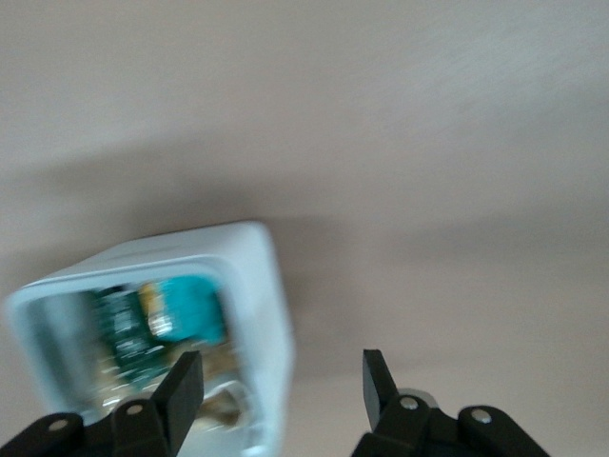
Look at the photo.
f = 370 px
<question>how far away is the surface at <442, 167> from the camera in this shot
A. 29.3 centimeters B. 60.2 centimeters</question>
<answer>A</answer>
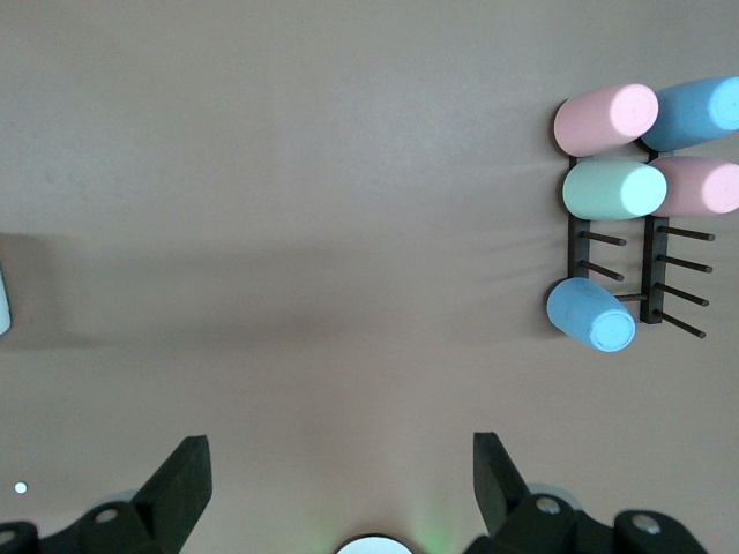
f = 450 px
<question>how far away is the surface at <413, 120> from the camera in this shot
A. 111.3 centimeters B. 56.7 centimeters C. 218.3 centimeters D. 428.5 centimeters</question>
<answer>B</answer>
